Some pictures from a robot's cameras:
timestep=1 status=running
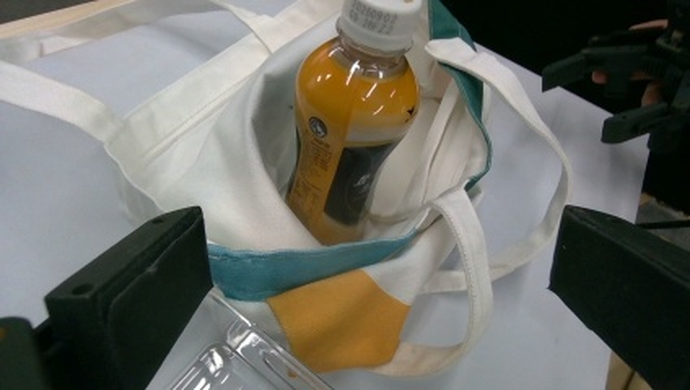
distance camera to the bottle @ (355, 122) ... 150 mm
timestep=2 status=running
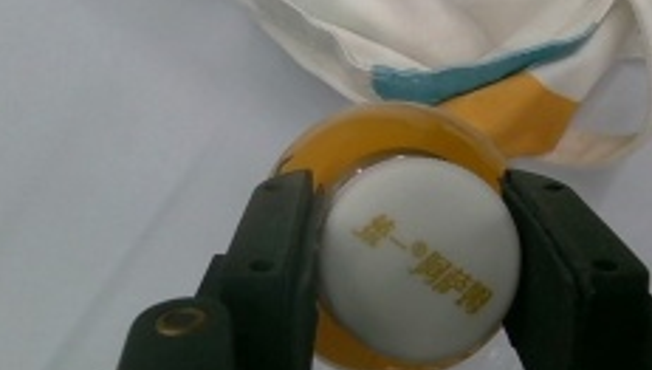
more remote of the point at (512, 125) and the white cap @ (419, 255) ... the point at (512, 125)
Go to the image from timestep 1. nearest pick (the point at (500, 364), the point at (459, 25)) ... the point at (500, 364)
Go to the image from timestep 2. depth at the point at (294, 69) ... 327 mm
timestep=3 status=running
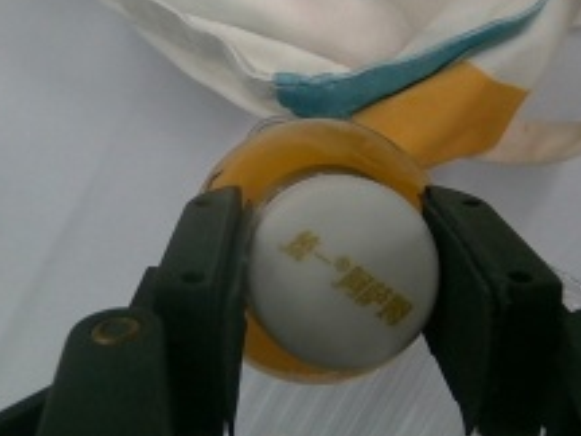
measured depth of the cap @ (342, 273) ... 90 mm
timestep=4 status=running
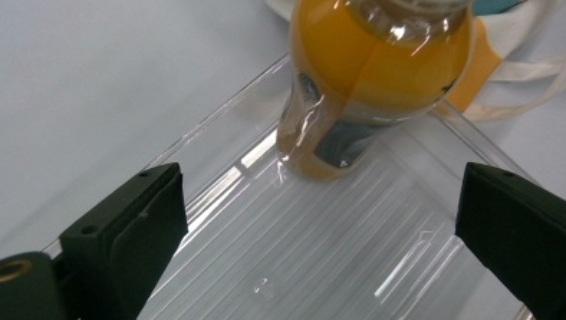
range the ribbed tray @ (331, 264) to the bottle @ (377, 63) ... 151 mm
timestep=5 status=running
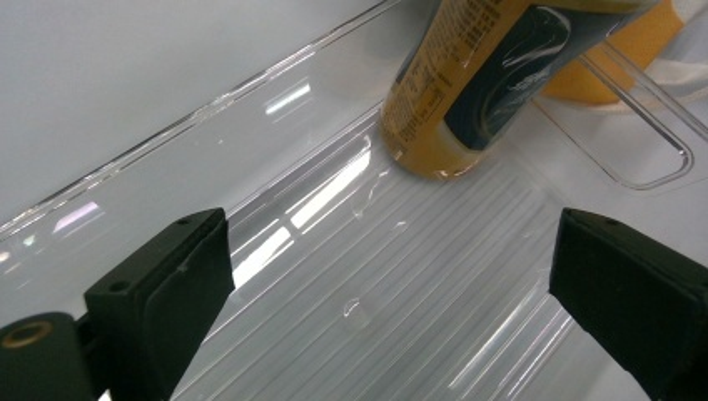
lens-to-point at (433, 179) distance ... 188 mm
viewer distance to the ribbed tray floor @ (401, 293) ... 171 mm
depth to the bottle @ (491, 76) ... 118 mm
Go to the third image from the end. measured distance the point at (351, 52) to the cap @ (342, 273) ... 133 mm
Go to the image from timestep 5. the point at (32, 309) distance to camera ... 148 mm
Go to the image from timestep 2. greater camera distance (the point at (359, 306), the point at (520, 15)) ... the point at (520, 15)
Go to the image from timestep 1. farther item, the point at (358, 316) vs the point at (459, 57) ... the point at (459, 57)
